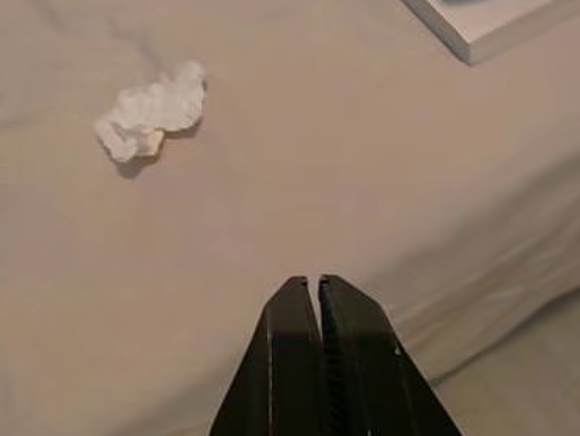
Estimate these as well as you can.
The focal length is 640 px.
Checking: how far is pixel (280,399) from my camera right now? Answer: 0.074 m, roughly.
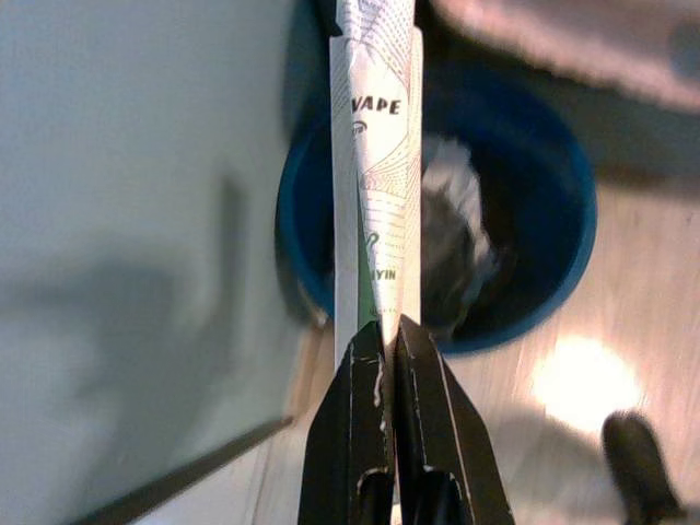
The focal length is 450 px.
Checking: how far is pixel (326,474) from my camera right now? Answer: 0.067 m, roughly.
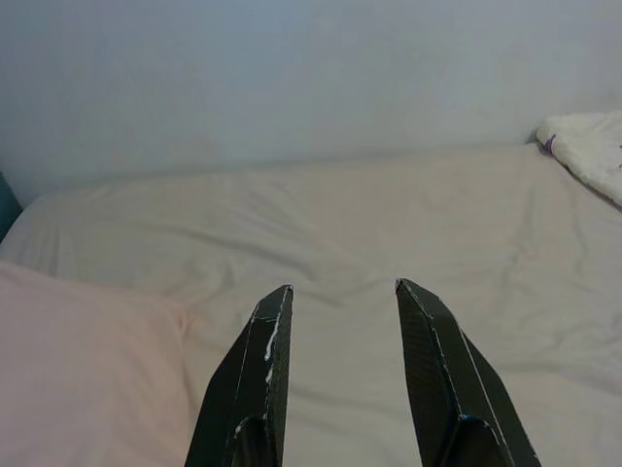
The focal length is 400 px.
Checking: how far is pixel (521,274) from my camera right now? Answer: 0.683 m, roughly.
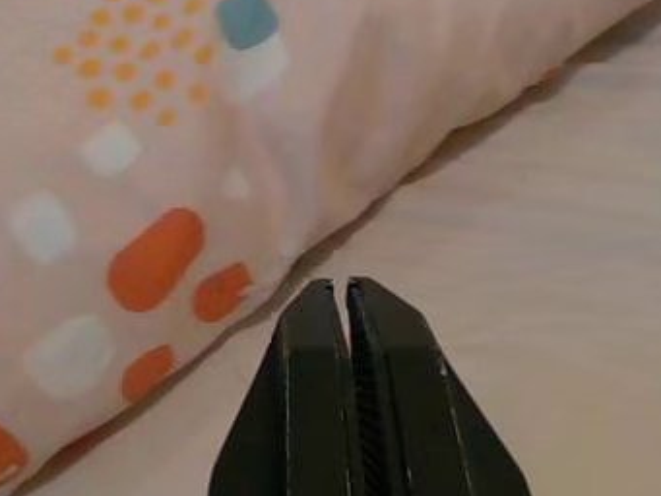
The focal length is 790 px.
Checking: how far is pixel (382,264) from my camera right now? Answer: 0.316 m, roughly.
